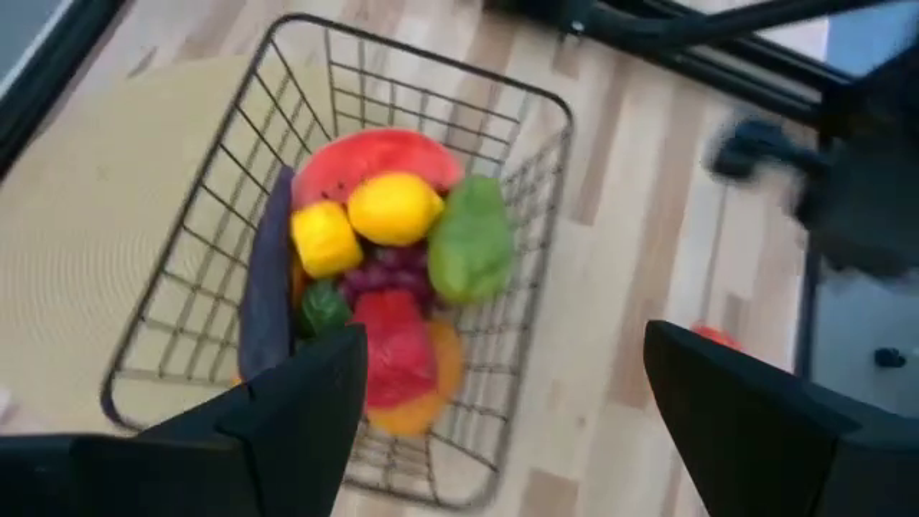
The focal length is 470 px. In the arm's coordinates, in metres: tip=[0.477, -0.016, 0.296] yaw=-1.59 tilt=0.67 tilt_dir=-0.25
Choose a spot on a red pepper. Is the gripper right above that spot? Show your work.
Red pepper: at (399, 352)
Where the gripper would land: (424, 385)
Offset right in the image ≈ -0.017 m
Offset up in the image ≈ 0.019 m
Image right, in the arm's axes = (cos(yaw), sin(yaw)) = (cos(-1.59), sin(-1.59)) = (-0.019, -1.000)
Image up, in the arm's axes = (-sin(yaw), cos(yaw)) = (1.000, -0.019)
Move = offset right × image right + offset up × image up = -0.017 × (-0.019, -1.000) + 0.019 × (1.000, -0.019) = (0.019, 0.017) m
New position = tip + move = (0.477, -0.016) + (0.019, 0.017) = (0.496, 0.001) m
Length of the move = √(0.019² + 0.017²) = 0.025 m
Lined up (within 0.02 m)? 0.025 ≥ 0.02, so no
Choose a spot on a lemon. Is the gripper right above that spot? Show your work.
Lemon: at (394, 201)
Where the gripper would land: (424, 385)
Offset right in the image ≈ -0.025 m
Offset up in the image ≈ 0.128 m
Image right, in the arm's axes = (cos(yaw), sin(yaw)) = (cos(-1.59), sin(-1.59)) = (-0.019, -1.000)
Image up, in the arm's axes = (-sin(yaw), cos(yaw)) = (1.000, -0.019)
Move = offset right × image right + offset up × image up = -0.025 × (-0.019, -1.000) + 0.128 × (1.000, -0.019) = (0.128, 0.023) m
New position = tip + move = (0.477, -0.016) + (0.128, 0.023) = (0.605, 0.007) m
Length of the move = √(0.128² + 0.023²) = 0.130 m
Lined up (within 0.02 m)? 0.130 ≥ 0.02, so no
